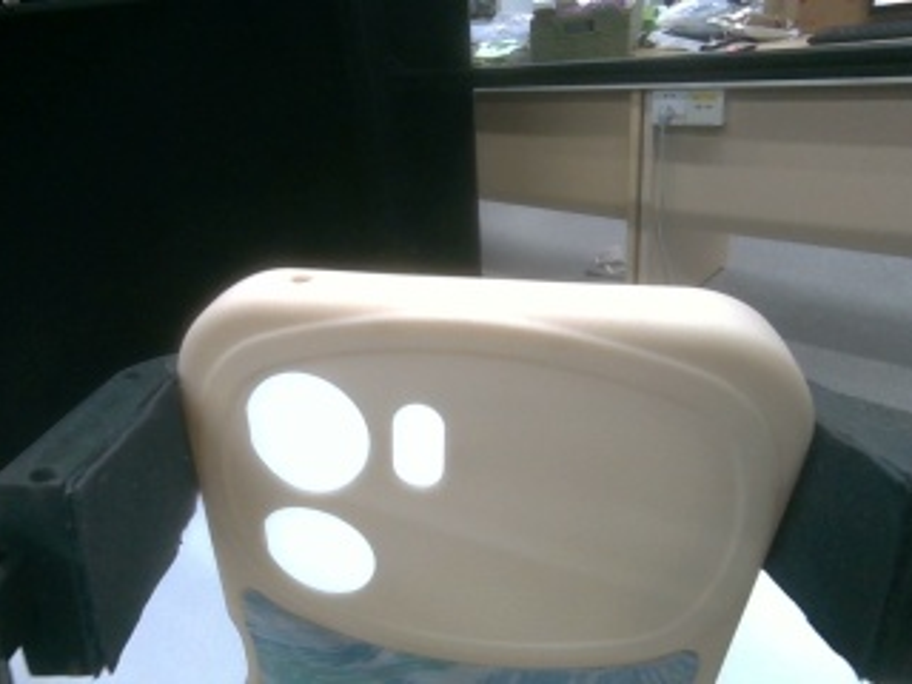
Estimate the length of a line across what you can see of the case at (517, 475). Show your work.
Actual span ≈ 7.5 cm
Edges: (200, 475), (799, 475)
Span in the image = 799 - 200 = 599 px
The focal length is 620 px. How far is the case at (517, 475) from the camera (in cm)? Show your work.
Depth = focal length · actual span / span in the image = 620 · 7.5 / 599 = 7.8 cm
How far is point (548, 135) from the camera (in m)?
1.794
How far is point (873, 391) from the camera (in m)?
1.447
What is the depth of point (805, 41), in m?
1.374
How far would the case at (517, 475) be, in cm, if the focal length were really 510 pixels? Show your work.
Depth = focal length · actual span / span in the image = 510 · 7.5 / 599 = 6.4 cm
